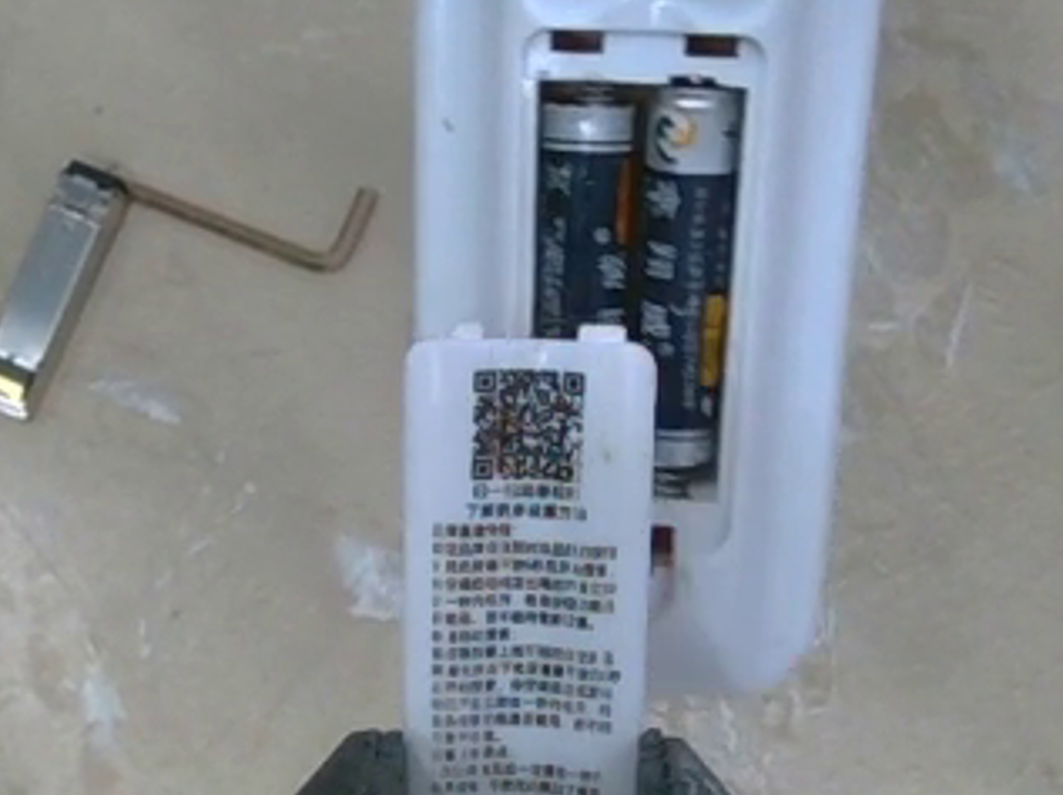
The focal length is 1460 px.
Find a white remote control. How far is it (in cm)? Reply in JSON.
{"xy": [793, 192], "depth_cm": 15.1}
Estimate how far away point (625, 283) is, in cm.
15.3
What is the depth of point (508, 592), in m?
0.141
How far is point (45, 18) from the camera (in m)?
0.341
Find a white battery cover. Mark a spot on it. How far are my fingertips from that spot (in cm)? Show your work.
Where the fingertips would meet: at (528, 771), depth ≈ 14.8 cm
White battery cover: at (524, 595), depth ≈ 14.1 cm
Forward = object depth - fingertip depth = 14.1 - 14.8 = -0.7 cm
Right of the fingertips ≈ 0.0 cm
Down from the fingertips ≈ -1.8 cm
Total distance = √(forward² + right² + down²) = √((-0.7)² + 0.0² + (-1.8)²) = 1.9 cm
